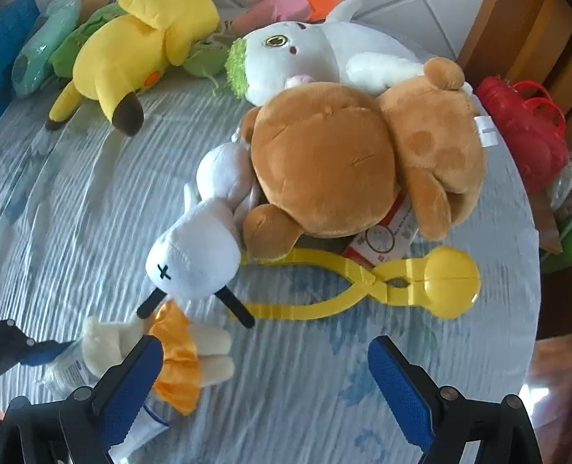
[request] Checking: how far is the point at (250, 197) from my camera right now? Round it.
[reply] Roughly 20 centimetres from the viewpoint.
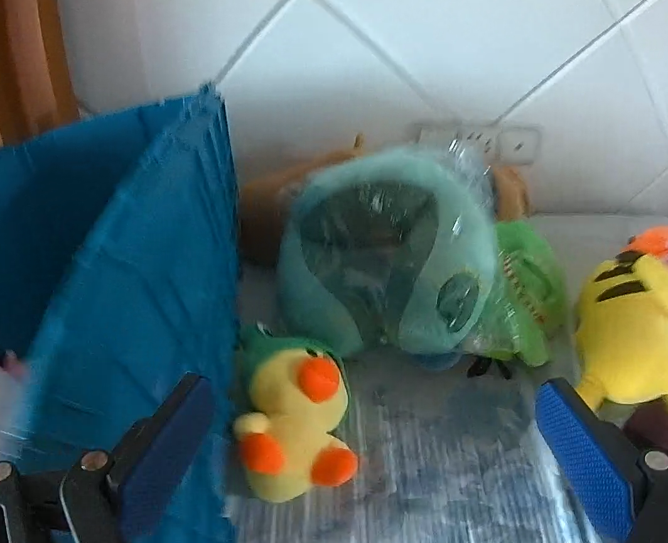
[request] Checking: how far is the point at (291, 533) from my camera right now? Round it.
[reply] Roughly 33 centimetres from the viewpoint.
